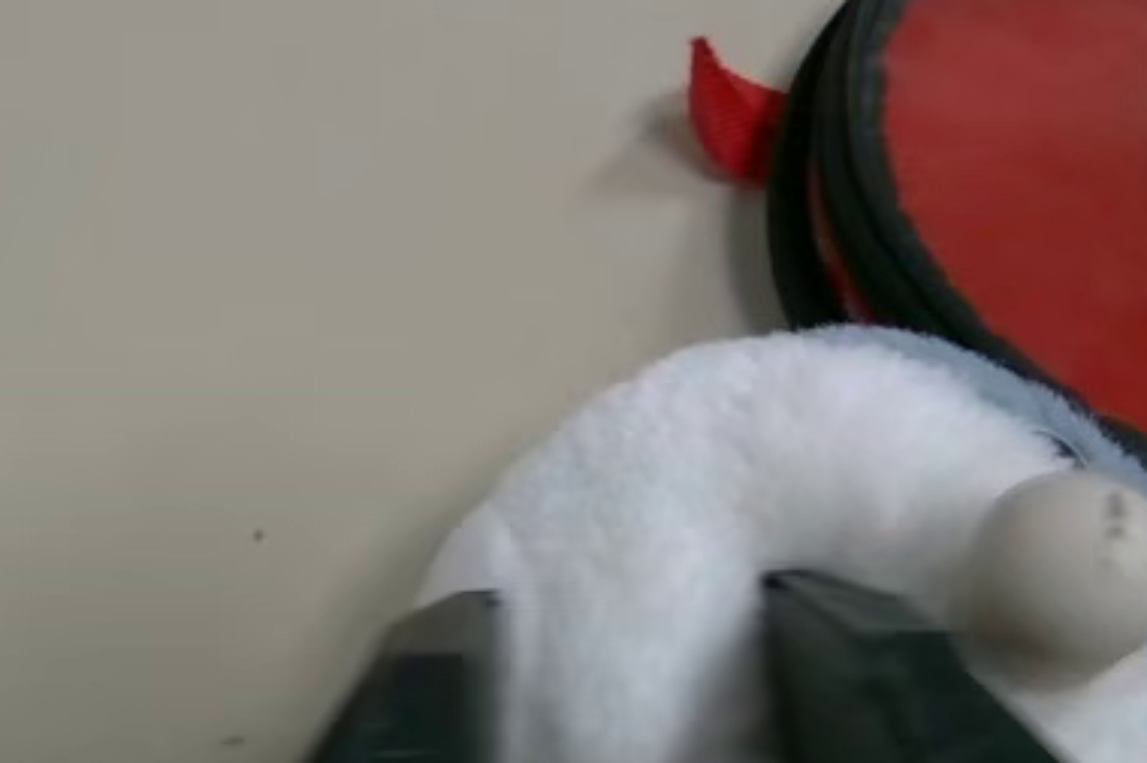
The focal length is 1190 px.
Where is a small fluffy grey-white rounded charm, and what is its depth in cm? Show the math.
Position in the image: (1070, 583)
Opposite edges: (1026, 671), (1121, 483)
Span in pixels = √((1121 − 1026)² + (671 − 483)²) = 211 px
Physical span ≈ 1.5 cm
Distance = focal length × physical span / span in pixels = 1190 × 1.5 / 211 = 8.5 cm
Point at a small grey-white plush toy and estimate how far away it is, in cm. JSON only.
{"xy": [876, 456], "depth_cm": 10.1}
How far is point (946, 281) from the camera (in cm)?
15.6
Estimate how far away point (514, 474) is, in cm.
11.4
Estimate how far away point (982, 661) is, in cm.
8.7
